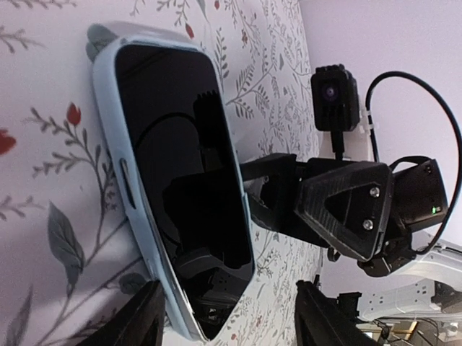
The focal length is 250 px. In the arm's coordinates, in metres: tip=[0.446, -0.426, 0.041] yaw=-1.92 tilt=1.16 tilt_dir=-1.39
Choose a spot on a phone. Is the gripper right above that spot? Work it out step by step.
Phone: pixel (157, 91)
Spot straight below the gripper: (193, 285)
Error right in the picture ≈ -0.018 m
Error up in the picture ≈ 0.082 m
Picture right, in the arm's axes = (cos(yaw), sin(yaw)) = (cos(-1.92), sin(-1.92)) = (-0.342, -0.940)
Picture up, in the arm's axes = (-sin(yaw), cos(yaw)) = (0.940, -0.342)
Move = error right · picture right + error up · picture up = -0.018 · (-0.342, -0.940) + 0.082 · (0.940, -0.342) = (0.083, -0.011) m
Goal = tip + move = (0.446, -0.426) + (0.083, -0.011) = (0.529, -0.437) m
Distance to move = √(0.083² + (-0.011)²) = 0.084 m
Lined up (within 0.02 m)? 0.084 ≥ 0.02, so no
